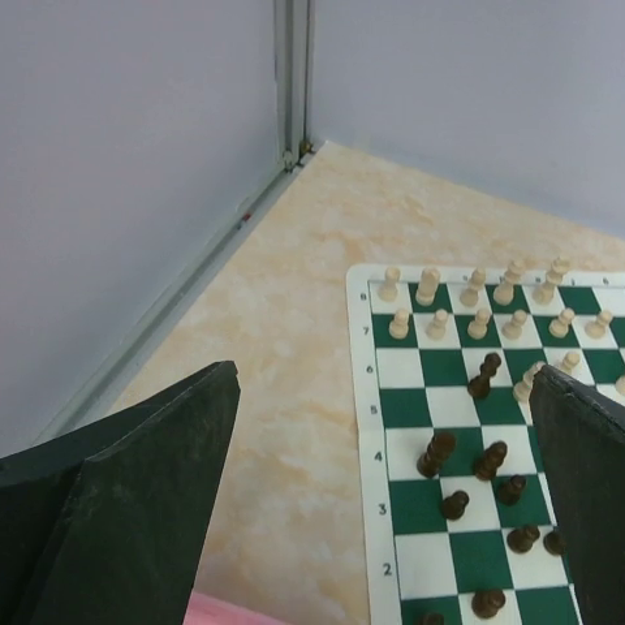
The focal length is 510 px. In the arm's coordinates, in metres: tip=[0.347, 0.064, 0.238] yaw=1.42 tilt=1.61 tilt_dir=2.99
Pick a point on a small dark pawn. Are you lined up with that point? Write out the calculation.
Small dark pawn: pixel (453, 507)
Where the gripper would land if lowered straight down: (329, 583)
Offset right in the image ≈ 0.076 m
Offset up in the image ≈ 0.044 m
Image right, in the arm's axes = (cos(yaw), sin(yaw)) = (cos(1.42), sin(1.42)) = (0.150, 0.989)
Image up, in the arm's axes = (-sin(yaw), cos(yaw)) = (-0.989, 0.150)
Move = offset right × image right + offset up × image up = 0.076 × (0.150, 0.989) + 0.044 × (-0.989, 0.150) = (-0.032, 0.082) m
Target = tip + move = (0.347, 0.064) + (-0.032, 0.082) = (0.315, 0.146) m
Distance to move = √((-0.032)² + 0.082²) = 0.088 m
Lined up (within 0.02 m)? 0.088 ≥ 0.02, so no
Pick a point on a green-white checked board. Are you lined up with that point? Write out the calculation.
Green-white checked board: pixel (430, 560)
Where the gripper would land if lowered straight down: (329, 583)
Offset right in the image ≈ 0.063 m
Offset up in the image ≈ 0.016 m
Image right, in the arm's axes = (cos(yaw), sin(yaw)) = (cos(1.42), sin(1.42)) = (0.150, 0.989)
Image up, in the arm's axes = (-sin(yaw), cos(yaw)) = (-0.989, 0.150)
Move = offset right × image right + offset up × image up = 0.063 × (0.150, 0.989) + 0.016 × (-0.989, 0.150) = (-0.006, 0.065) m
Target = tip + move = (0.347, 0.064) + (-0.006, 0.065) = (0.341, 0.129) m
Distance to move = √((-0.006)² + 0.065²) = 0.065 m
Lined up (within 0.02 m)? 0.065 ≥ 0.02, so no
